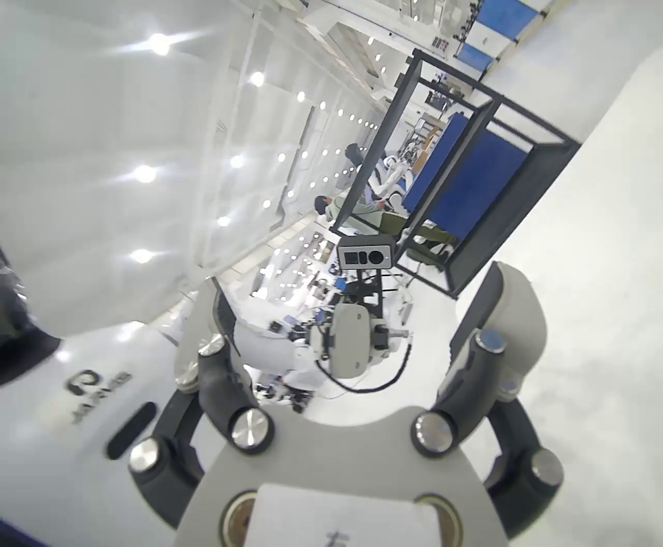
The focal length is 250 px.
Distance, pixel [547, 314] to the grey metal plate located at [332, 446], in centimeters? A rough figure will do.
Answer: 40 centimeters
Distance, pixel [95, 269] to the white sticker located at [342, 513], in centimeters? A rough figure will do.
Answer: 476 centimeters
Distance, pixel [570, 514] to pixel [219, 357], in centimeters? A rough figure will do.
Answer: 32 centimeters
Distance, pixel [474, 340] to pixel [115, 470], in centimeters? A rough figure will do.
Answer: 38 centimeters
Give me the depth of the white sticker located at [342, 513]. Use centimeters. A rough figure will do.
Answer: 4 centimeters
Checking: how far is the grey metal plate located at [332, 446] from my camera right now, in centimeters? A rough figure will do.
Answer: 6 centimeters
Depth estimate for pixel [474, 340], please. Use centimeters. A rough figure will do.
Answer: 8 centimeters
